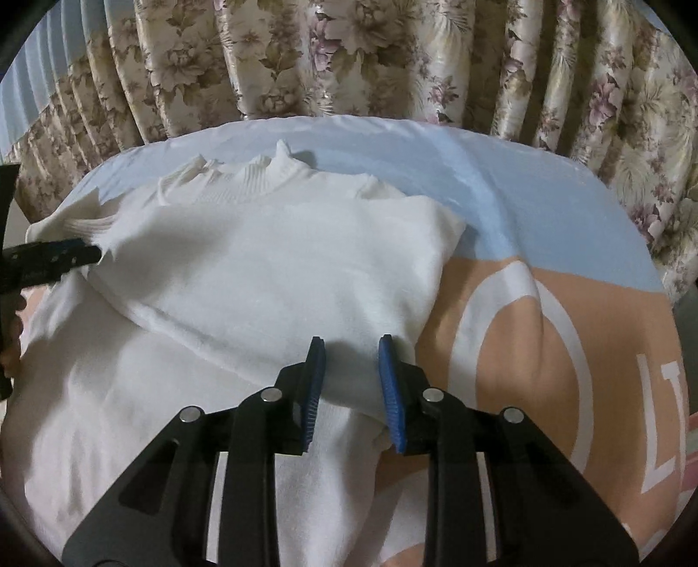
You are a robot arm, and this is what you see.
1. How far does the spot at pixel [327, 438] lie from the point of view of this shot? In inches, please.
4.0in.
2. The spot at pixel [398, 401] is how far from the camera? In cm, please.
7.8cm.
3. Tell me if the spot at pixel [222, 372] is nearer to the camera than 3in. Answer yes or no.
No.
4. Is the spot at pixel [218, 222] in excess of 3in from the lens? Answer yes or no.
Yes.
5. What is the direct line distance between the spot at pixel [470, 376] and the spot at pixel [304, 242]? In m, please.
0.126m.
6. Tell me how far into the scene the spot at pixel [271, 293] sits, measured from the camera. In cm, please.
14.8cm.
